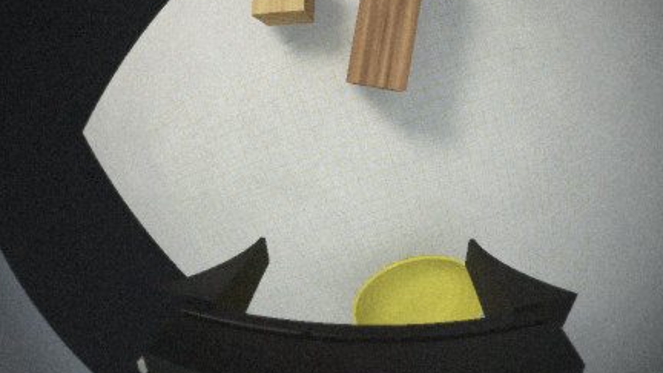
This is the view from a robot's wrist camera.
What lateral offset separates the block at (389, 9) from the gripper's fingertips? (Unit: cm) right by 1.2 centimeters
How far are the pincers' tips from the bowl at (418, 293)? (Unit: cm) roughly 15.0 centimeters
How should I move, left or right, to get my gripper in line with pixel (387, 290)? right
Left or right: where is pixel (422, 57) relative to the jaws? right
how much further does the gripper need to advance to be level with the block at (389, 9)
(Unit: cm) roughly 5.3 centimeters
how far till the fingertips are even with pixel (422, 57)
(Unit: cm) roughly 10.2 centimeters
